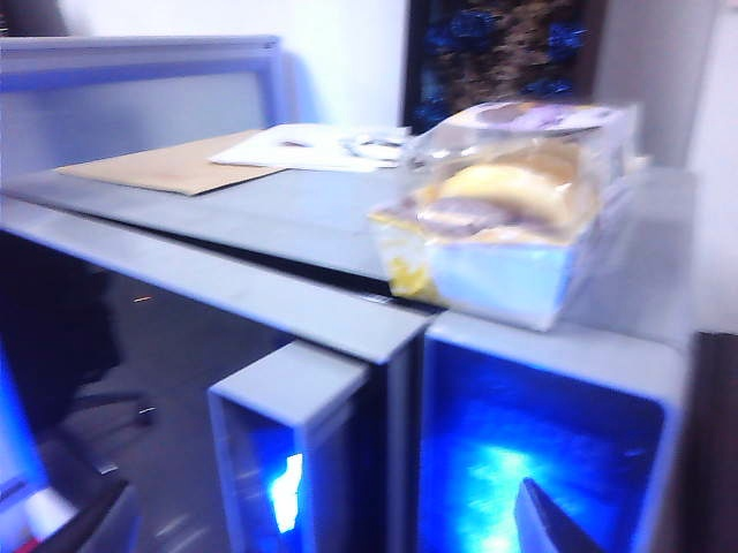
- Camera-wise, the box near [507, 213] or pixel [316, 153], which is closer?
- The box near [507, 213]
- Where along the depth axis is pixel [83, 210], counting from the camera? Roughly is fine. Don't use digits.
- Twelve inches
